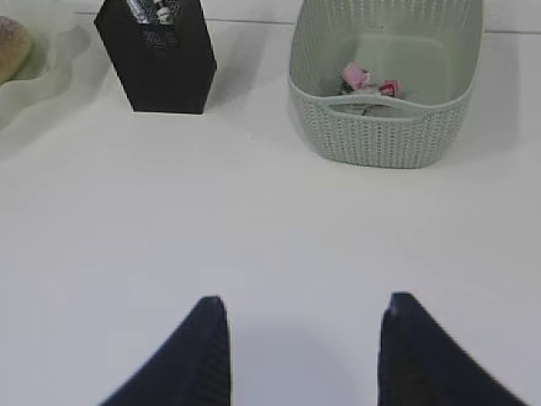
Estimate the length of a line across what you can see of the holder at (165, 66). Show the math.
Real size ≈ 9.5 cm
Opposite edges: (113, 62), (209, 36)
Apparent size = √((209 − 113)² + (62 − 36)²) = 99 px
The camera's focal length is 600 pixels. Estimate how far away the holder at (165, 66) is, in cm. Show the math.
Distance = focal length × real size / apparent size = 600 × 9.5 / 99 = 57.6 cm
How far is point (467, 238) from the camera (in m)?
0.483
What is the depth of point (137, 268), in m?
0.494
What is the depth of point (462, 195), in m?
0.509
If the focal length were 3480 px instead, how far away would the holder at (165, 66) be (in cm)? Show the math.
Distance = focal length × real size / apparent size = 3480 × 9.5 / 99 = 333.9 cm
